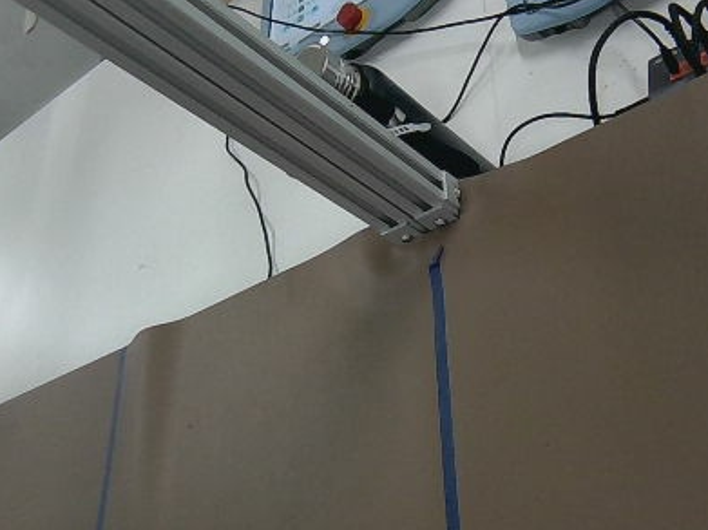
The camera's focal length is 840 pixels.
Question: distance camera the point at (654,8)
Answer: About 0.705 m.

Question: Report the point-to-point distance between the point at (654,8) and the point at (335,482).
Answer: About 0.476 m.

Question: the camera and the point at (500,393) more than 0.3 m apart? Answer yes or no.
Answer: Yes.

